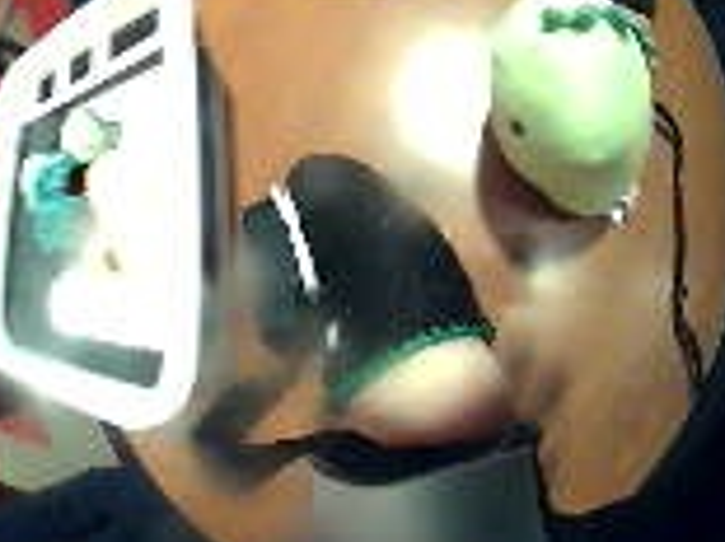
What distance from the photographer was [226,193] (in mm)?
302

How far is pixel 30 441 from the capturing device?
0.985 metres

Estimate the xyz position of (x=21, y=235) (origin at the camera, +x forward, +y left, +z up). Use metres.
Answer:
(0.290, 0.378, 0.019)

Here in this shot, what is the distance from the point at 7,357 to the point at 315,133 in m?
0.365

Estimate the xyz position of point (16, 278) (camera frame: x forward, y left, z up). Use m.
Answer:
(0.287, 0.374, -0.034)

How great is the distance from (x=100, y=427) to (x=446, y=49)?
1.840 m

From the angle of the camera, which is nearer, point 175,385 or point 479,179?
point 175,385

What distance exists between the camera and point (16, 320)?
0.286 metres

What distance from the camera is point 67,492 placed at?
388 millimetres

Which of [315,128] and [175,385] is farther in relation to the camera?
[315,128]

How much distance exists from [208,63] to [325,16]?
124mm

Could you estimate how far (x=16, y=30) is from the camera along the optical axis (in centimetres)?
118.2

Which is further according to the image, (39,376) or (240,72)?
(240,72)

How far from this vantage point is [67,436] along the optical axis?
1.158 m

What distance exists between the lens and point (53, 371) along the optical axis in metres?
0.233

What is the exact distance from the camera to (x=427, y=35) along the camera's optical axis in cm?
29.1

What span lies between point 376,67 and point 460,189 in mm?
122

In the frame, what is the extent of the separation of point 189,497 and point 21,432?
52.08 inches

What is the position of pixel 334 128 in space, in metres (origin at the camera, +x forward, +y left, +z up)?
(0.303, 0.018, 0.118)

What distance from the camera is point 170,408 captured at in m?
0.204

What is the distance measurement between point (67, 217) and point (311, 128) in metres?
0.270
